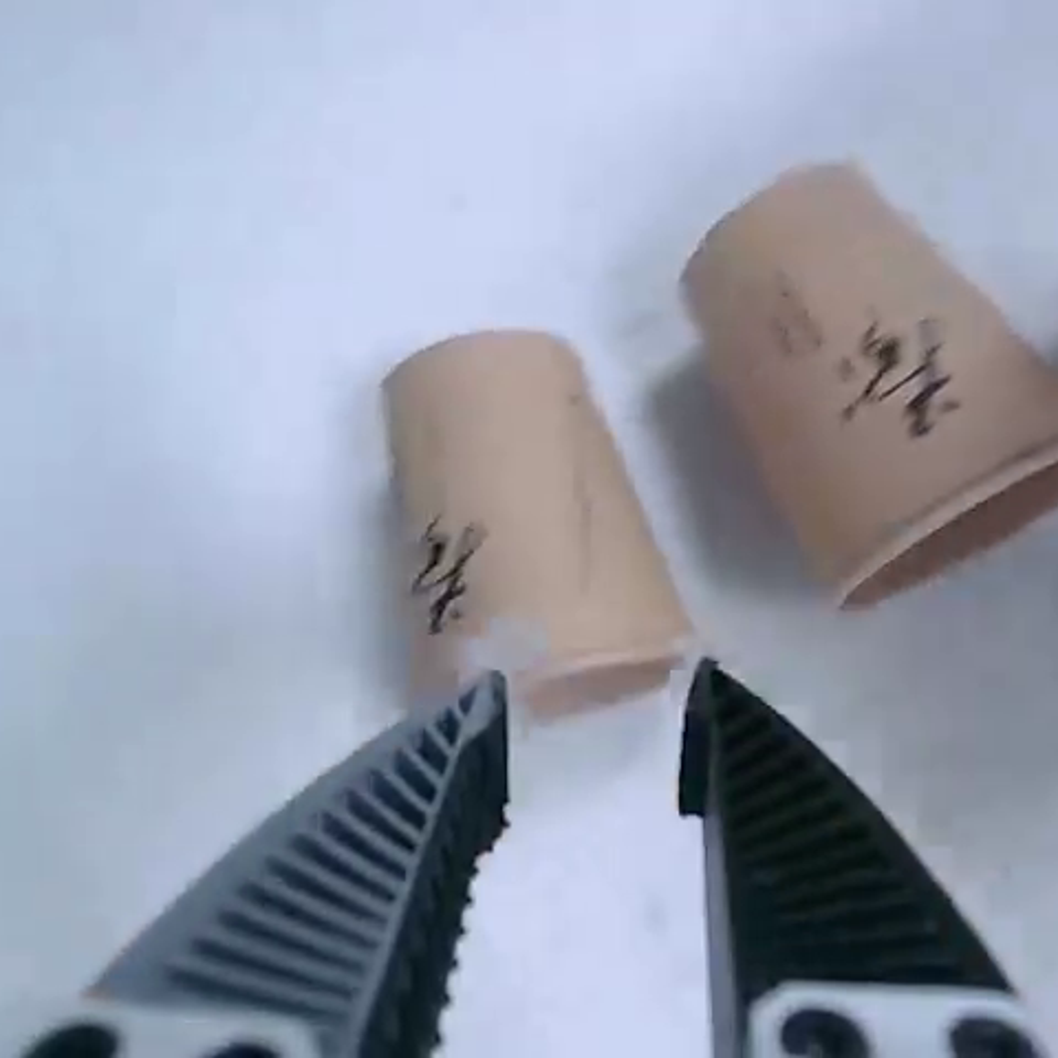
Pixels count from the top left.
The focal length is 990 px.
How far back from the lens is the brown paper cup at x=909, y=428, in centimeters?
19.1 centimeters

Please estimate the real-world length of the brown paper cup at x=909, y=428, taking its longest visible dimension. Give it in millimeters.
100 millimeters

